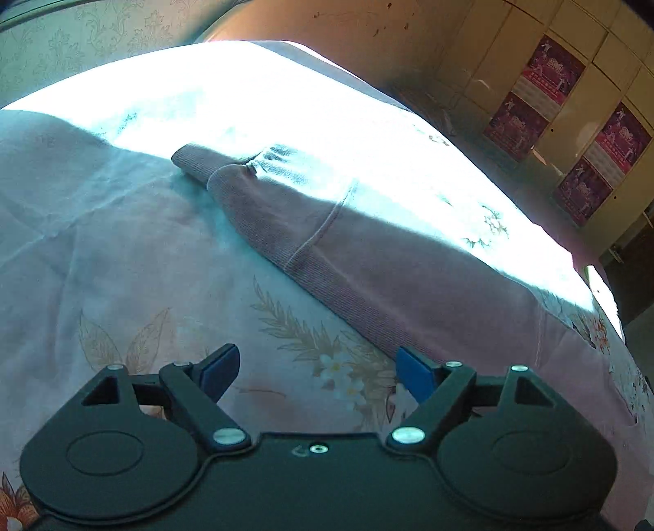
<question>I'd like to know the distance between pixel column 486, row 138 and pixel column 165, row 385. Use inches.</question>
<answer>Close to 103.8 inches.</answer>
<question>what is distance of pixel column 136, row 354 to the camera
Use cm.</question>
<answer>Approximately 15.1 centimeters.</answer>
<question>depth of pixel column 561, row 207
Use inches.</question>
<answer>It's roughly 73.5 inches from the lens.</answer>
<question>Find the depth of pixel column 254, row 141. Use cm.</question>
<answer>29.7 centimeters from the camera.</answer>
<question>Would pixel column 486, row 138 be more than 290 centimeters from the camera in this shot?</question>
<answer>No.</answer>
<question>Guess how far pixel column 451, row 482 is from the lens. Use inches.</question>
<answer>1.7 inches from the camera.</answer>
